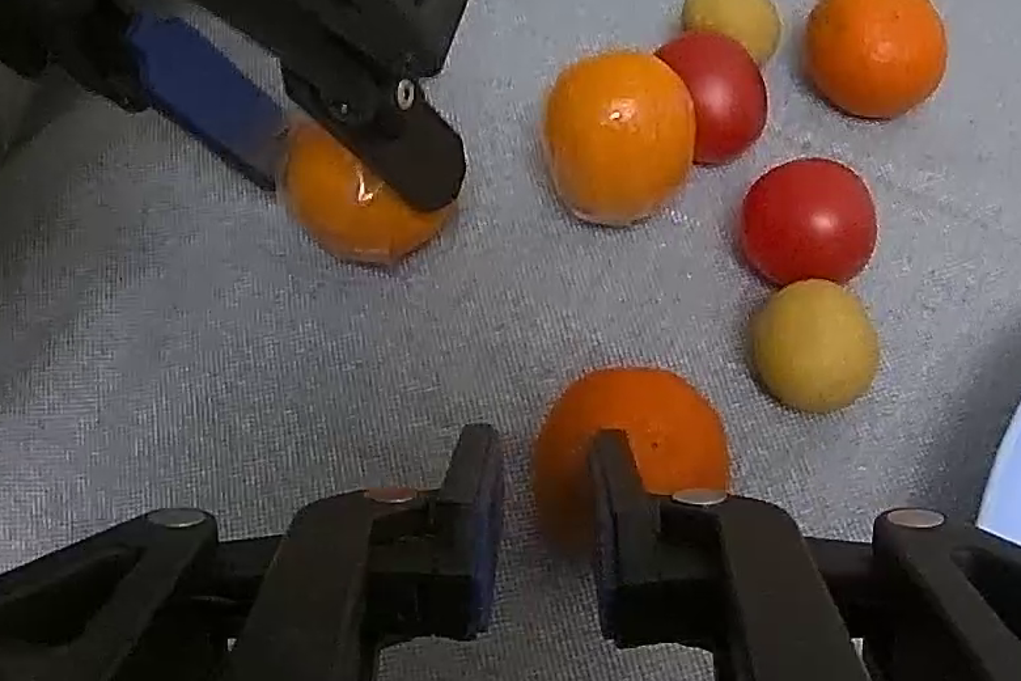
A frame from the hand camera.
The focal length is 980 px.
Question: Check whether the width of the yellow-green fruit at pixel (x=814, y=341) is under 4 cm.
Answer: Yes

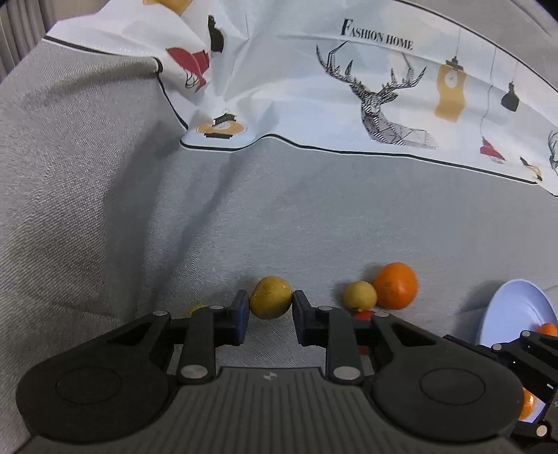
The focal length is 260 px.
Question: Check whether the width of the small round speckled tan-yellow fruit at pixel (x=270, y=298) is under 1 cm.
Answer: No

